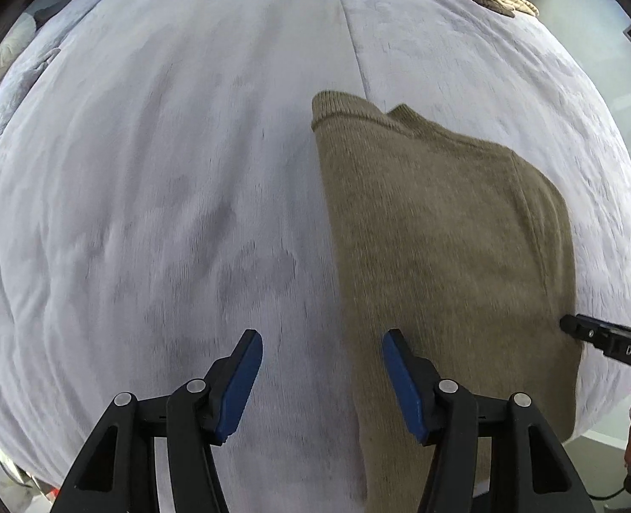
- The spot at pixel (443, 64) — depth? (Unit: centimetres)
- 22.2 cm
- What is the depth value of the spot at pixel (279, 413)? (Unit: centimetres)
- 14.4 cm
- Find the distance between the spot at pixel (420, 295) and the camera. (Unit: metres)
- 0.124 m
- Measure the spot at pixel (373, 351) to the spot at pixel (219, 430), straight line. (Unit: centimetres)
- 8.0 cm
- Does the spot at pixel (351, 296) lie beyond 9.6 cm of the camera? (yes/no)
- yes
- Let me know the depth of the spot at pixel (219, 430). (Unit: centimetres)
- 6.0 cm
